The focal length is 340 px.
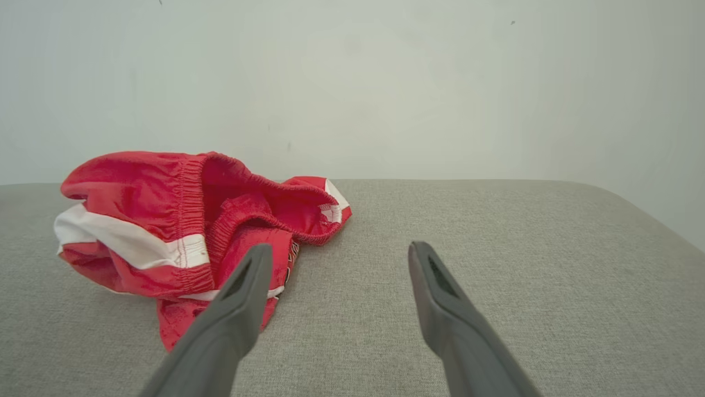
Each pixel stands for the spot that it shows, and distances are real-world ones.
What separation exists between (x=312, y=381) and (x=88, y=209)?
0.177 m

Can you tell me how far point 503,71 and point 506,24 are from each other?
0.234ft

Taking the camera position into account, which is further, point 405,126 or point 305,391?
point 405,126

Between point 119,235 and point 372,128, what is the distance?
515 millimetres

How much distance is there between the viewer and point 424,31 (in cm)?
59.9

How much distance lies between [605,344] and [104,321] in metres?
0.359

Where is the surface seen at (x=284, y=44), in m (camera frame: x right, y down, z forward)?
(-0.115, -0.260, 0.615)

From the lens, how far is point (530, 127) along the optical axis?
2.118 ft

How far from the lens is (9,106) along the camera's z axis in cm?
67.5

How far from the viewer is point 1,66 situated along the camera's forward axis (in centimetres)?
64.7

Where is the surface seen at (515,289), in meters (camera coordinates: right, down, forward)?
(0.132, 0.073, 0.265)

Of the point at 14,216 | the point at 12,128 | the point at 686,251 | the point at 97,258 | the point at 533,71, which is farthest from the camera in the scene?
the point at 12,128

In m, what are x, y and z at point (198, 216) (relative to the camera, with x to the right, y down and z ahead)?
(-0.108, 0.013, 0.237)

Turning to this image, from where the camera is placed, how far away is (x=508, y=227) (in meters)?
0.352

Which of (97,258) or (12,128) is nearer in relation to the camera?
(97,258)

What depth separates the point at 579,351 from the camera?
21.2 cm

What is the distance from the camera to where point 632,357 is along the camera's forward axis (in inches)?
8.15

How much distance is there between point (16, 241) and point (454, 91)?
25.57 inches

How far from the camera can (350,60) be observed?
620mm

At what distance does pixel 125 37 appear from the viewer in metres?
0.621

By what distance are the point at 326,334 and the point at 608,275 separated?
0.813 feet

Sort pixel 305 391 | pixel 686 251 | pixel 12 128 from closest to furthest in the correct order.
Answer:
pixel 305 391, pixel 686 251, pixel 12 128

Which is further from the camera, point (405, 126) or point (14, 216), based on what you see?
point (405, 126)
